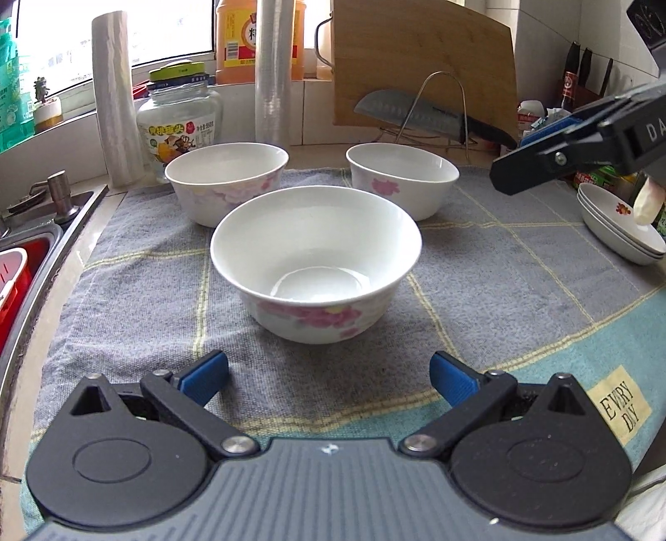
In this picture, how far from the camera is the grey checked cloth at 500,266? Answer in millimeters. Answer in JSON.

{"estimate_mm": 242}

Which one's further back, point 547,165 or point 184,413? Answer in JSON.

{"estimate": "point 547,165"}

Ranking point 408,166 and point 392,344 by distance from the camera, which comes out farther? Answer in JSON.

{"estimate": "point 408,166"}

Would you say point 355,158 is behind point 498,129, depth-wise, from the camera's view? Answer in JSON.

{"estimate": false}

